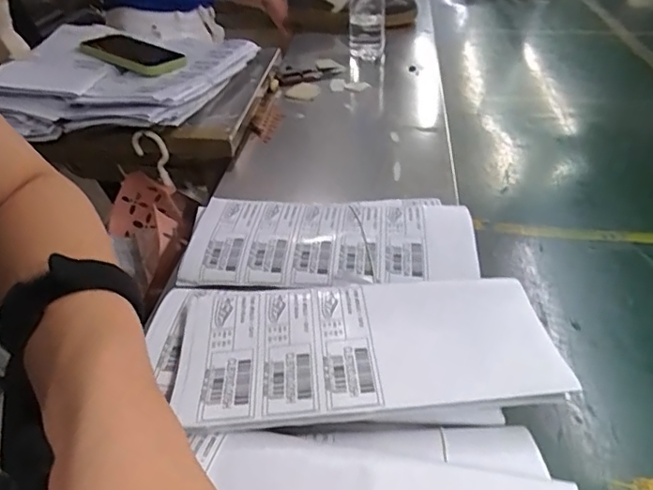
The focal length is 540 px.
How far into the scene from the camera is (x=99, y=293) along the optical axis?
254 millimetres

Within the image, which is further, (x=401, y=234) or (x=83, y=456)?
(x=401, y=234)

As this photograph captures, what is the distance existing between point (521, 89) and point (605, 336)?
0.674m

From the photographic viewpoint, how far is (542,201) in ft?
2.920

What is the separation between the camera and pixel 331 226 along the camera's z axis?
511 mm

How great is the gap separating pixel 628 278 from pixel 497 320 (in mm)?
192

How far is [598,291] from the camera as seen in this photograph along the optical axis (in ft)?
1.620

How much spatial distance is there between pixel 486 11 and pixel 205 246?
3.650 feet

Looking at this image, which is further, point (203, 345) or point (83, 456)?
point (203, 345)

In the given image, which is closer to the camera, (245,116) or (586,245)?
(586,245)

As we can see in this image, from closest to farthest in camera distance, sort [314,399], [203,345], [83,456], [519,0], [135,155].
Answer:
[83,456] < [314,399] < [203,345] < [135,155] < [519,0]

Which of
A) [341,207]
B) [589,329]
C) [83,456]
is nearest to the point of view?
[83,456]

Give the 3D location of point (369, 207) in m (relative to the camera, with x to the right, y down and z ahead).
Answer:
(0.042, -0.037, 0.536)

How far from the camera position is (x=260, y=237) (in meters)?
0.498

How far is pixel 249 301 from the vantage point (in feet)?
1.367

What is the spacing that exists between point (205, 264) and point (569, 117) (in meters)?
0.599

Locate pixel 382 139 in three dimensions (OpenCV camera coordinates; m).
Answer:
(0.082, -0.154, 0.790)

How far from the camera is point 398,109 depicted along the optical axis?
3.092ft

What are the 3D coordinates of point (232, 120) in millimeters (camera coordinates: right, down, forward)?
(-120, -159, 690)

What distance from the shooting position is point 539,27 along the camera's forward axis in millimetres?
1144

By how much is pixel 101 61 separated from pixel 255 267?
44.2 centimetres

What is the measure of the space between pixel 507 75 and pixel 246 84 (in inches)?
22.42

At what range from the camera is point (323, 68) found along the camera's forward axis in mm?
919
